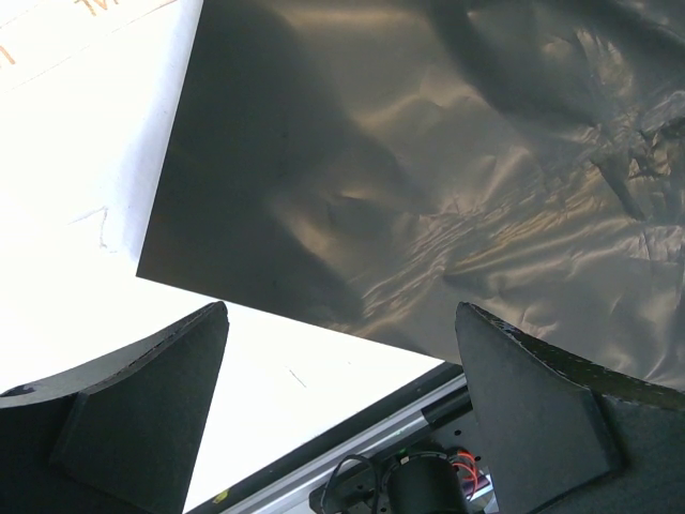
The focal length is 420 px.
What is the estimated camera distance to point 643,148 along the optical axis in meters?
0.264

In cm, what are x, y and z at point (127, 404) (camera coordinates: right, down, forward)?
(-4.3, 2.8, 8.2)

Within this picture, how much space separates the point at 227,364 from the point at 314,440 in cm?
9.9

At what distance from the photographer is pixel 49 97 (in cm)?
23.0

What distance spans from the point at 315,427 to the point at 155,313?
15.2 centimetres

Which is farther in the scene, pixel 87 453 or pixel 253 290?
pixel 253 290

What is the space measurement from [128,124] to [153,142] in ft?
0.052

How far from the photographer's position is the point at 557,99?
25.0cm

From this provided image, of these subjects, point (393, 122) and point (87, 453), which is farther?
point (393, 122)

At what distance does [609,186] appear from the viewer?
274 mm

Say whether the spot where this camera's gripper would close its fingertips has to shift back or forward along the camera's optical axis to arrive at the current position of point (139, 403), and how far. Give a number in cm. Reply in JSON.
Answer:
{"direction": "back", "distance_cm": 6.3}

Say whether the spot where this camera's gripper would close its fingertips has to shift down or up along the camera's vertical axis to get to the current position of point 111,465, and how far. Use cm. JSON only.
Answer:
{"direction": "down", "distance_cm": 2.0}

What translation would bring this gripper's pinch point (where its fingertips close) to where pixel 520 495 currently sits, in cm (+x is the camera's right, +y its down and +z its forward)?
(4.1, 3.5, -5.6)

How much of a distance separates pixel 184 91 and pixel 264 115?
0.045 m

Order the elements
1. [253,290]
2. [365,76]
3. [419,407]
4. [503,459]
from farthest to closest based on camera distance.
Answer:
[419,407] → [253,290] → [365,76] → [503,459]

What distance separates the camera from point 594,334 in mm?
304

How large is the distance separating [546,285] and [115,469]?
0.281m

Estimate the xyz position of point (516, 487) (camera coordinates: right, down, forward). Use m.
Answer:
(0.040, 0.052, 0.096)

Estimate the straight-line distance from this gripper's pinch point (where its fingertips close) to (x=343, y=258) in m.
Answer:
0.126

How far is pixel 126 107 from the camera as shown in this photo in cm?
23.5

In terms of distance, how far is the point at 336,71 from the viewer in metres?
0.234

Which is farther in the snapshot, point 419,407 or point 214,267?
point 419,407

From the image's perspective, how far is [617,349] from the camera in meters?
0.310

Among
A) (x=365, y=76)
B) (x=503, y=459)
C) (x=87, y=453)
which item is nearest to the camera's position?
(x=87, y=453)

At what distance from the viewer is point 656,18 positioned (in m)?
0.235

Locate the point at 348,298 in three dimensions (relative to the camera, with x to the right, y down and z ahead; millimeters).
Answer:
(2, 23, 283)

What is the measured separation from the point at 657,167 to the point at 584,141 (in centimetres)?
5.4
